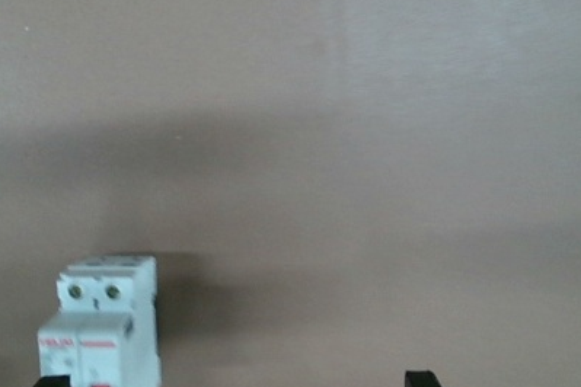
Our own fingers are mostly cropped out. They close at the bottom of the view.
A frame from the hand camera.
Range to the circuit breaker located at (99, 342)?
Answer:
244mm
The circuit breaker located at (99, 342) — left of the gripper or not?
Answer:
yes
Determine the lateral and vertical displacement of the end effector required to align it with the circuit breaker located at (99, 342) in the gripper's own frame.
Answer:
65mm to the left; 21mm down
